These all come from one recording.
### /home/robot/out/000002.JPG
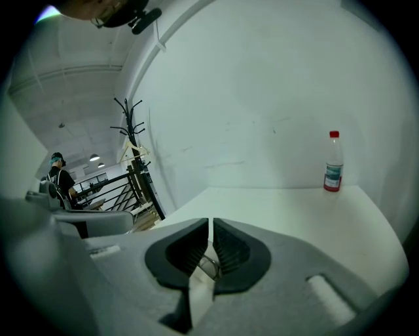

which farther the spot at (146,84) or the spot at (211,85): The spot at (146,84).
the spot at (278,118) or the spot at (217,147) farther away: The spot at (217,147).
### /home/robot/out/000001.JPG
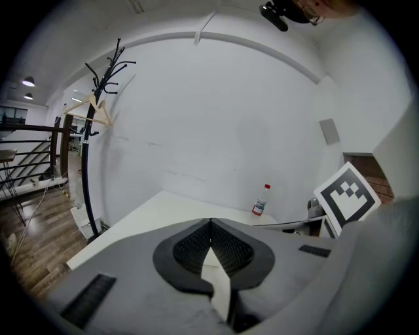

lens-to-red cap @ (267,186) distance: 54cm.
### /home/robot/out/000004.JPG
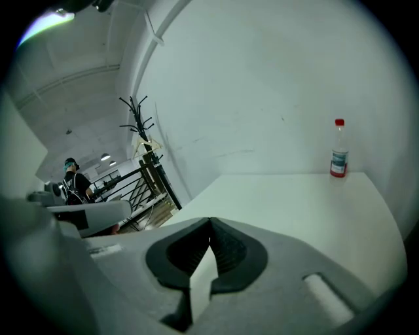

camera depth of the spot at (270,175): 48cm.
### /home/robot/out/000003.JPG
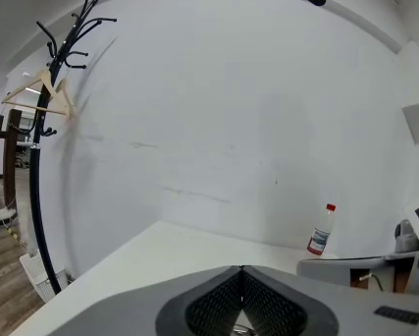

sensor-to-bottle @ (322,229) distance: 40cm.
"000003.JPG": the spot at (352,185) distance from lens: 47cm.
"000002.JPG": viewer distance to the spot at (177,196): 105cm.
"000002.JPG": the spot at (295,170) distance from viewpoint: 34cm.
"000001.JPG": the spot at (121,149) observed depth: 64cm.
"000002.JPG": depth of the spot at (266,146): 40cm.
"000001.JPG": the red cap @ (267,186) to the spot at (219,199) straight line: 32cm.
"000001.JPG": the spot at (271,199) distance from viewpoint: 64cm.
